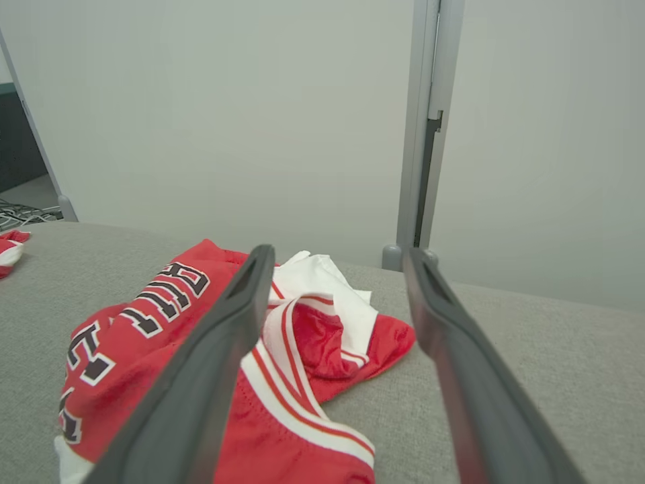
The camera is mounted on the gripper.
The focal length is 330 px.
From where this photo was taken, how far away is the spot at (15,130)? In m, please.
1.707 m
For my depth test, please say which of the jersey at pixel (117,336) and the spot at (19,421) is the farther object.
the spot at (19,421)
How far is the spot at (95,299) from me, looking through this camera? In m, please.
0.327 m
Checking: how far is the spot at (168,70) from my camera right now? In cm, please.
65.0 cm
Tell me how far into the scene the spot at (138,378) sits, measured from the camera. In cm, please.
15.0 cm
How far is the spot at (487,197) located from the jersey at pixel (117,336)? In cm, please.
54.4 cm
